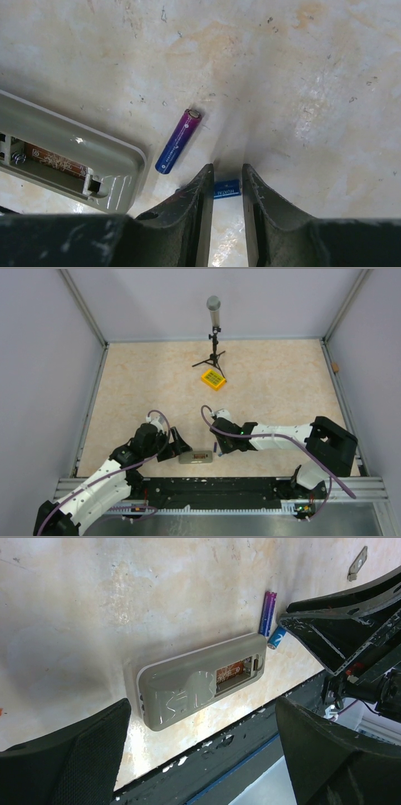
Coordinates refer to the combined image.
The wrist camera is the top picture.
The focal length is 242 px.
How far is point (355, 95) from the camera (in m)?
0.129
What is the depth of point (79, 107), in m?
0.145
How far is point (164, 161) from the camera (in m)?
0.143
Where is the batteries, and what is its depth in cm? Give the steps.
Pixel: (178, 141)
Opposite edges: (159, 172), (196, 110)
Span in the image = √((196 − 159)² + (172 − 110)²) = 72 px
Physical span ≈ 4.4 cm
Distance from the camera = focal length × physical span ÷ span in the image = 242 × 4.4 ÷ 72 = 14.8 cm
